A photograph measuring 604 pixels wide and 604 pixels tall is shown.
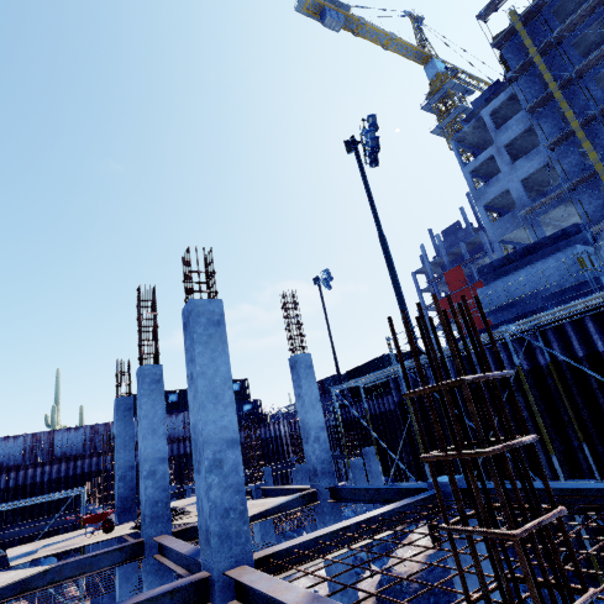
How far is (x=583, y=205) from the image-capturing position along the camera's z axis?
31.0m

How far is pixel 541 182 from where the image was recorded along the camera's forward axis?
3728 cm

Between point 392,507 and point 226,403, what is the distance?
389 cm

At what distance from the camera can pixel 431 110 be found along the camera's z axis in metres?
57.6

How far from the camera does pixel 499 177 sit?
121 ft

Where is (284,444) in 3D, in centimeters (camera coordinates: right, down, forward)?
(-164, 1338, 3860)

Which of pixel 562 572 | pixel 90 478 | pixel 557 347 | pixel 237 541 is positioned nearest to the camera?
pixel 562 572

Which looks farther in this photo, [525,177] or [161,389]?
[525,177]

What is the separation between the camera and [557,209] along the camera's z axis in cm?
3419

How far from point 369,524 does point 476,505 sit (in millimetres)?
5563

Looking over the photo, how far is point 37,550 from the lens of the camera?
11.5 m

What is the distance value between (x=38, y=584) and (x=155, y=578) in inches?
92.4

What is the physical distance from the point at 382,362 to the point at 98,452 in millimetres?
22652

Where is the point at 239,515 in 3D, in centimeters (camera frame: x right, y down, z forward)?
(-95, 320, 620)

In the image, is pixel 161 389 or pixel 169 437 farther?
pixel 169 437

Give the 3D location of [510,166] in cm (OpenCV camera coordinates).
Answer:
(1936, -1268, 3592)

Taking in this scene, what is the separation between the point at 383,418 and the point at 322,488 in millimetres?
16582

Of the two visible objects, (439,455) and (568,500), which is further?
(568,500)

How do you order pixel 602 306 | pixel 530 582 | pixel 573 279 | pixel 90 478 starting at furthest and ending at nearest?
1. pixel 90 478
2. pixel 573 279
3. pixel 602 306
4. pixel 530 582

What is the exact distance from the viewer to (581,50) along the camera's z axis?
32864 mm

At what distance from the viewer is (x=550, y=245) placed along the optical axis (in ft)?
48.4

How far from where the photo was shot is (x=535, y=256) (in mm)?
14959

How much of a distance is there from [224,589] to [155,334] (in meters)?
7.57
